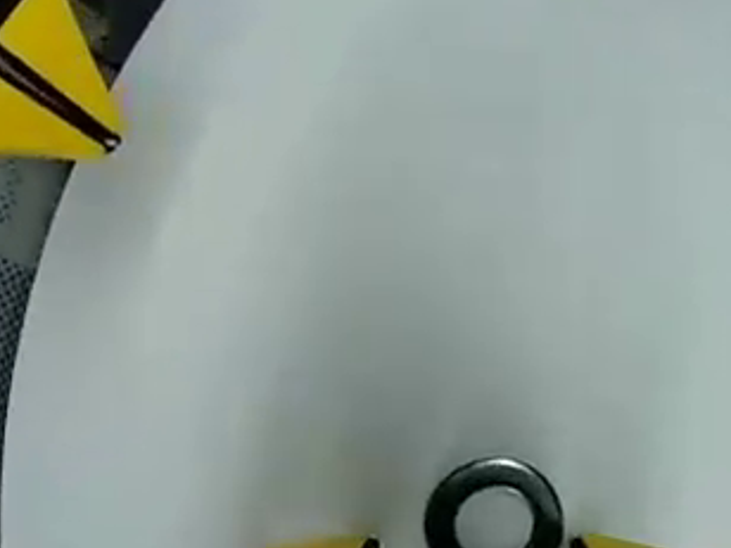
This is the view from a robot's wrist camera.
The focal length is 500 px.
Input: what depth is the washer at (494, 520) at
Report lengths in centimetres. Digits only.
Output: 11.7
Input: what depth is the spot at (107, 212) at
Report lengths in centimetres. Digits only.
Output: 16.4
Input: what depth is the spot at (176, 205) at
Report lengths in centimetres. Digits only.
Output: 15.8
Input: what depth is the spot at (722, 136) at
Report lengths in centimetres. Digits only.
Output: 13.3
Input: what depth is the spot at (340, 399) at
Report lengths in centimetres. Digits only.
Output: 13.3
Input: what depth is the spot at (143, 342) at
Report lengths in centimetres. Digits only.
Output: 14.8
